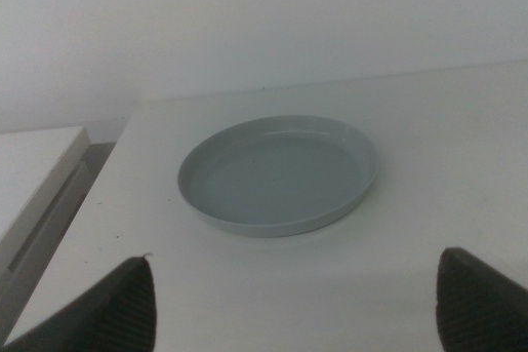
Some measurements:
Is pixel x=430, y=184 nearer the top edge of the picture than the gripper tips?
yes
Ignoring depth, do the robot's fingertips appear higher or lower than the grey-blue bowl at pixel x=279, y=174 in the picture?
lower
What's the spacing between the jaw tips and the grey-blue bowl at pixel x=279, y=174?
31.8 cm
